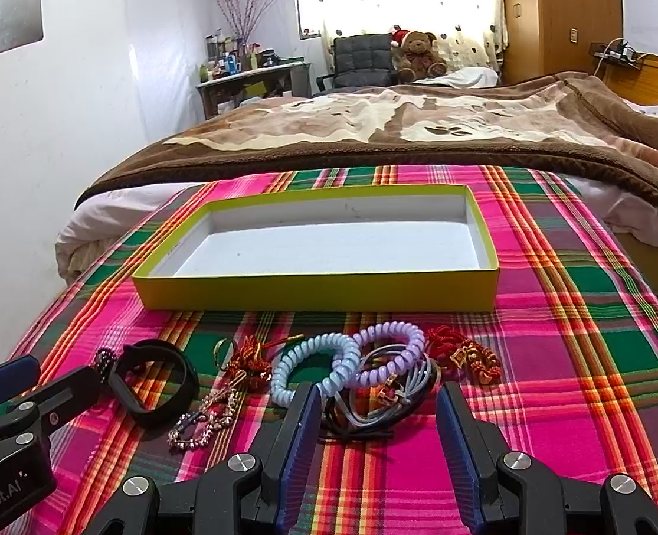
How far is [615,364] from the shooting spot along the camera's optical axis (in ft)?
0.53

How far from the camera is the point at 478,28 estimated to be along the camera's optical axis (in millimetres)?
2032

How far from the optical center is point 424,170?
1.486ft

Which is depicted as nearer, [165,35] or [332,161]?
[332,161]

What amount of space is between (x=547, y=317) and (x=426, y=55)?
255.8cm

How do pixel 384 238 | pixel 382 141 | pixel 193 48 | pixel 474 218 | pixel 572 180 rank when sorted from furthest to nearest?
1. pixel 193 48
2. pixel 382 141
3. pixel 572 180
4. pixel 384 238
5. pixel 474 218

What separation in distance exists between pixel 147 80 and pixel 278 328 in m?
2.17

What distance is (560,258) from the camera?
25.6cm

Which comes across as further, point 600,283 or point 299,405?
point 600,283

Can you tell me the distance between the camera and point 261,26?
234.2 cm

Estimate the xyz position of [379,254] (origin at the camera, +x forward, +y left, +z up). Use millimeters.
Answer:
(297, -41, 11)

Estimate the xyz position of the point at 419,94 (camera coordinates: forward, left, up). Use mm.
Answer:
(1606, -418, 858)

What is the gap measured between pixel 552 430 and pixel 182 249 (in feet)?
1.11

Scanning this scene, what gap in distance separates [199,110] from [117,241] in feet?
7.52

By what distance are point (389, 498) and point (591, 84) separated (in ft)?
6.23

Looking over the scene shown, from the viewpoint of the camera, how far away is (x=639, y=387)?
0.14 meters

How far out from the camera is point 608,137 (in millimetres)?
824

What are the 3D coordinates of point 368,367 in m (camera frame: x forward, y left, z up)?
(0.190, -0.021, -0.053)

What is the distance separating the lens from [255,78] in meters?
2.39

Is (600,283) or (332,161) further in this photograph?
(332,161)

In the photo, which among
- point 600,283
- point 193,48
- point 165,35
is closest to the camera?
point 600,283

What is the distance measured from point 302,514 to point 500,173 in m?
0.44

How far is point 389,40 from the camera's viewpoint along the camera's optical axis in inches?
85.47
